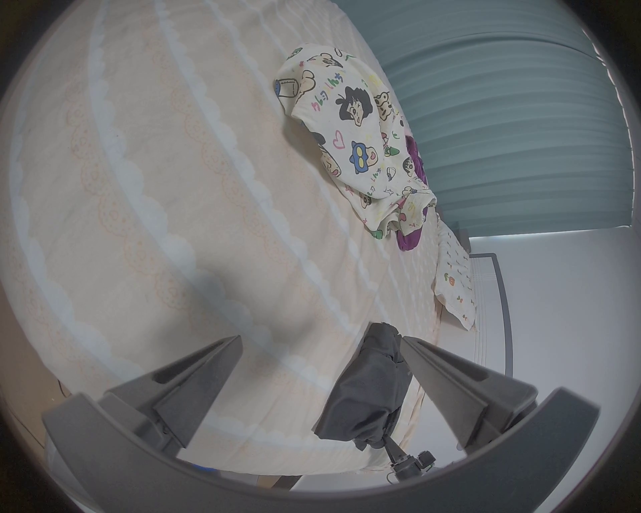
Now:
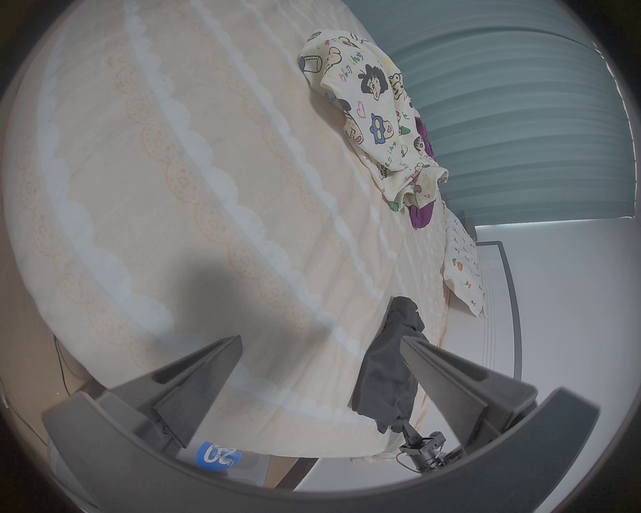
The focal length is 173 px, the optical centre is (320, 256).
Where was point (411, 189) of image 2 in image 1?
[395, 217]
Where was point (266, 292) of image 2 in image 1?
hidden
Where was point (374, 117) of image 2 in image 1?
[355, 145]
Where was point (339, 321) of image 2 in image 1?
[307, 362]
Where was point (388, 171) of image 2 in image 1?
[371, 199]
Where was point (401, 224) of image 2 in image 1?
[386, 251]
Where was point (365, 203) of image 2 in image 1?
[341, 239]
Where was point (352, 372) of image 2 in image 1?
[324, 404]
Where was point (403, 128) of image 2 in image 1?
[392, 149]
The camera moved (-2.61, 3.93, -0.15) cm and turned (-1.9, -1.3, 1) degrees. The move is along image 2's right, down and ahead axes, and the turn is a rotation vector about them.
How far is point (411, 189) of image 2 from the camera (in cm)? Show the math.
Match in image 1: (395, 217)
Lens distortion: too large to triangulate
Depth by eye ~ 26.3 cm
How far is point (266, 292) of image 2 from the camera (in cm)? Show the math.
Match in image 1: hidden, so can't triangulate
Depth by eye ~ 11.2 cm
